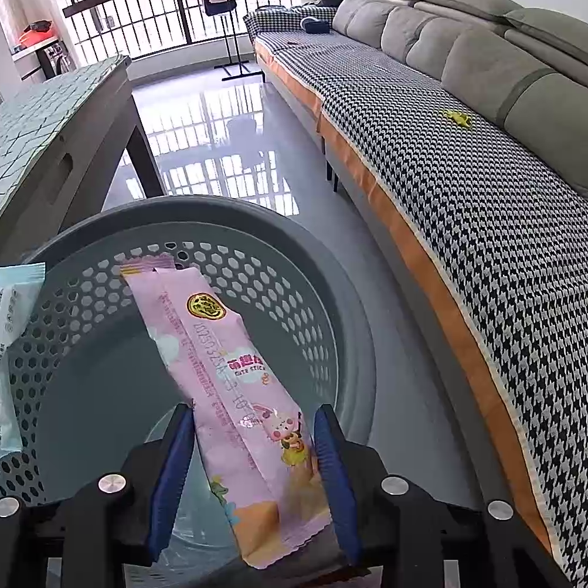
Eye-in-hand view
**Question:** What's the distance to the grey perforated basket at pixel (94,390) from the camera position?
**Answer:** 31.8cm from the camera.

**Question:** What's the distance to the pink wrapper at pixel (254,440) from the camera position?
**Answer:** 10.5cm from the camera.

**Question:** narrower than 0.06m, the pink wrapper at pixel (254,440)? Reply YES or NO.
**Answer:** YES

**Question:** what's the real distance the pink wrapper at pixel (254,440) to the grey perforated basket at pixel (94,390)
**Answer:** About 26.4cm apart.

